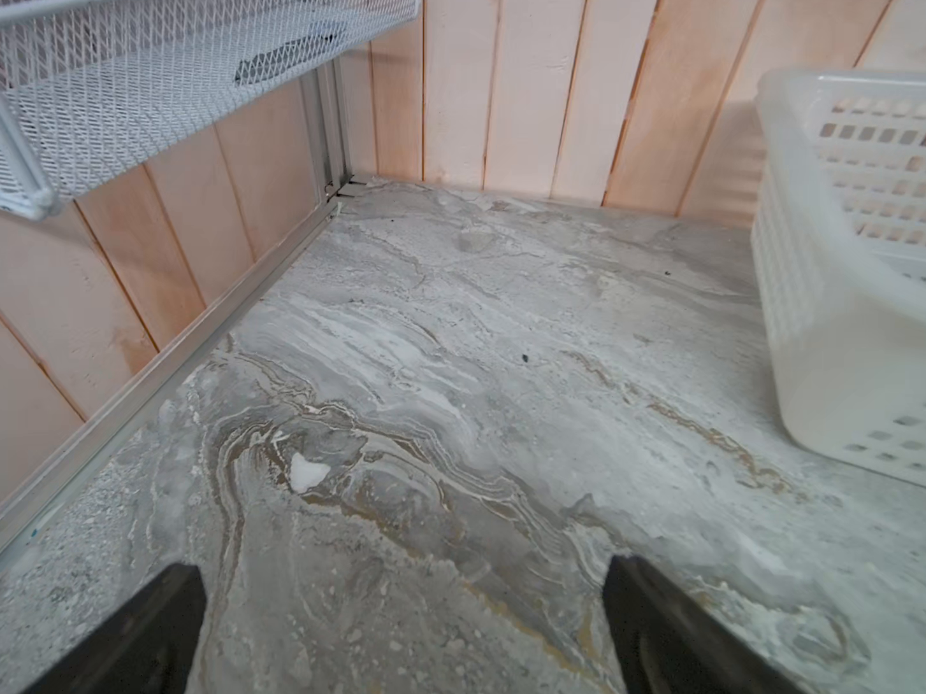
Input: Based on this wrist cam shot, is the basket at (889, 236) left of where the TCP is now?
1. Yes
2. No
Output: 2. No
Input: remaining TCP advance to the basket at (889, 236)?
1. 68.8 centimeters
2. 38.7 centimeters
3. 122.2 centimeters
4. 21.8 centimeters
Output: 4. 21.8 centimeters
